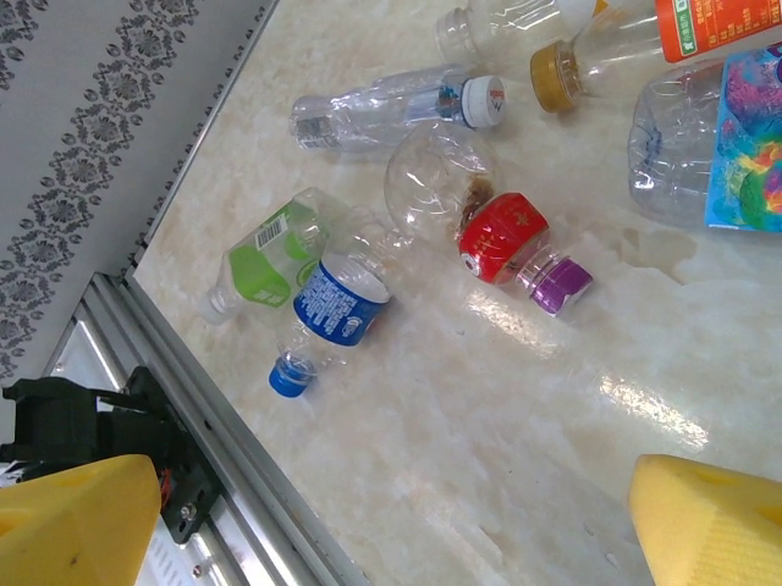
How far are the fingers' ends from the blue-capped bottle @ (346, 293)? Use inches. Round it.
roughly 9 in
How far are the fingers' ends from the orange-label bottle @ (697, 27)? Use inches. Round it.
roughly 11 in
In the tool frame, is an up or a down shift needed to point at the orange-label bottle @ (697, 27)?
up
